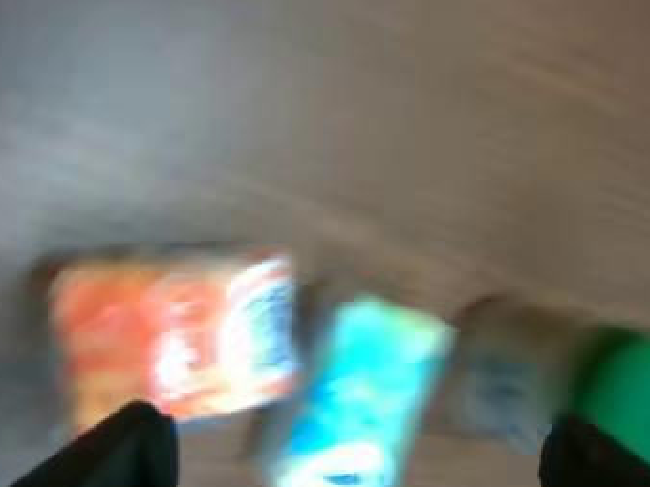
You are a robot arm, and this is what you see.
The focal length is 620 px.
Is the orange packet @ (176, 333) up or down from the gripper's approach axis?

down

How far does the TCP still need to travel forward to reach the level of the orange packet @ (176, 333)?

~80 millimetres

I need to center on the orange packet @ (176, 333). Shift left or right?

left

